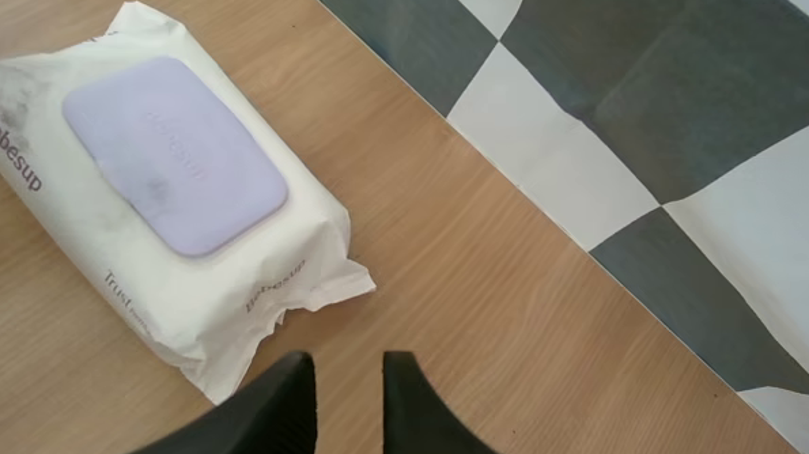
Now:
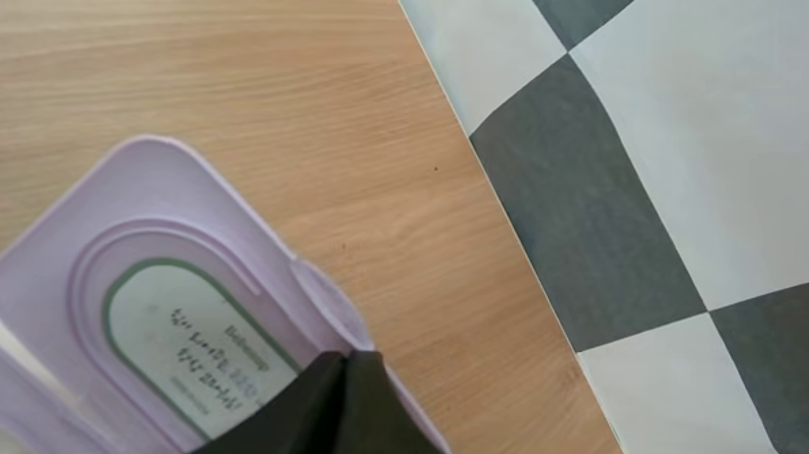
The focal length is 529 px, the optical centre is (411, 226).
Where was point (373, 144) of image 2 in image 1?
[238, 24]
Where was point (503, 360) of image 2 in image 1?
[388, 138]
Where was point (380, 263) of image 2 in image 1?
[273, 102]
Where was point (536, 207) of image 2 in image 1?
[377, 24]
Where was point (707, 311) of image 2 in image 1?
[498, 41]
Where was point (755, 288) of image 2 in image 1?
[511, 8]
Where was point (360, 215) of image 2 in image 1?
[247, 76]
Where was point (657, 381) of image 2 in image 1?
[496, 108]
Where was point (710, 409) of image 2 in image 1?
[528, 109]
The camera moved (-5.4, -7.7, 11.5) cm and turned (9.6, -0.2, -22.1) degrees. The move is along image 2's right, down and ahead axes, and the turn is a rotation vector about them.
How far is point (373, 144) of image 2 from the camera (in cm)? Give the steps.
In image 1: (238, 24)
Lens distortion: small
Corrected for the turn = (238, 24) rotated by (-9.6, 0.2, 22.1) degrees = (317, 72)
Parallax in y = 72 − 144 = -72 px
Pixels from centre = 72 − 226 = -154 px
Depth = (focal length × move down − pixels from centre × move ahead) / parallax = (529 × (-7.7) − (-154) × 11.5) / (-72) = (-4073.3 − (-1771)) / (-72) = -2302.3 / (-72) = 32.0 cm
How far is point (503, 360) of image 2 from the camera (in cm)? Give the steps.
In image 1: (388, 138)
Lens distortion: small
Corrected for the turn = (388, 138) rotated by (-9.6, 0.2, 22.1) degrees = (408, 223)
Parallax in y = 223 − 360 = -137 px
Pixels from centre = 223 − 226 = -3 px
Depth = (focal length × move down − pixels from centre × move ahead) / parallax = (529 × (-7.7) − (-3) × 11.5) / (-137) = (-4073.3 − (-34.5)) / (-137) = -4038.8 / (-137) = 29.5 cm
